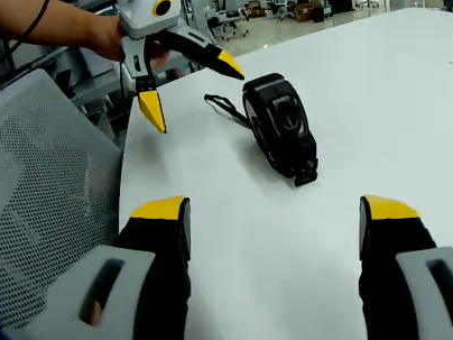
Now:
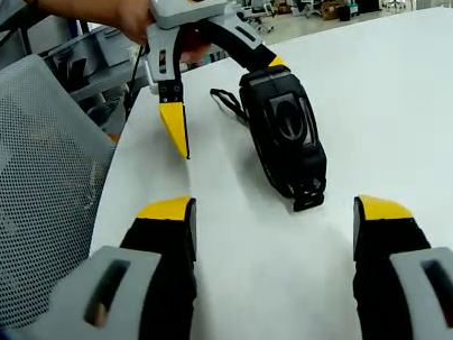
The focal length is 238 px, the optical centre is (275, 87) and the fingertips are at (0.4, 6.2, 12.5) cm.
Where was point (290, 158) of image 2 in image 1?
[290, 145]
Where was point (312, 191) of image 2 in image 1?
[308, 169]
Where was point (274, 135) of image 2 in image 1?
[276, 127]
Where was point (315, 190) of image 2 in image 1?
[310, 168]
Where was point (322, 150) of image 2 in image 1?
[312, 137]
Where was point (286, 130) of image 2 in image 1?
[286, 123]
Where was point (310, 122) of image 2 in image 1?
[302, 116]
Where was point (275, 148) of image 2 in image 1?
[277, 138]
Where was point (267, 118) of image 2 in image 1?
[270, 115]
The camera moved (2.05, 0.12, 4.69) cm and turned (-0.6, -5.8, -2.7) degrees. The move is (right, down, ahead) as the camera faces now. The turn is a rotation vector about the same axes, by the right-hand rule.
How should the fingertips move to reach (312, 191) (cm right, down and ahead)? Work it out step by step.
Match in image 1: (308, 169)
Lens distortion: too large to triangulate
Depth ≈ 15.4 cm
Right of the camera ≈ 2.6 cm
Down from the camera ≈ 7.2 cm
Offset = (right, down, depth) - fingertips = (2.6, 7.2, 15.4) - (0.4, 6.2, 12.5) = (2.2, 1.0, 2.9) cm
Would the fingertips close on that exact spot? no
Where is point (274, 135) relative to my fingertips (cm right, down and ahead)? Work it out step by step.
Match in image 1: (276, 127)
Lens distortion: small
Without the rotation = (276, 127) rotated by (0.6, 5.8, 2.7) degrees = (298, 125)
Disparity in x = 298 - 274 = 24 px
Pixels from centre = 298 - 275 = 23 px
Depth = (focal length * move right - pixels from centre * move ahead) / disparity = (238 * 2.05 - 23 * 4.69) / 24 = (487.9 - 107.87) / 24 = 380.03 / 24 = 15.8 cm
Right of the camera = (x - centre x) * depth / focal length = (274 - 275) * 15.8 / 238 = -0.1 cm
Down from the camera = (y - centre y) * depth / focal length = (135 - 87) * 15.8 / 238 = 3.2 cm
Offset = (right, down, depth) - fingertips = (-0.1, 3.2, 15.8) - (0.4, 6.2, 12.5) = (-0.5, -3.0, 3.3) cm
Would the fingertips close on that exact spot? no
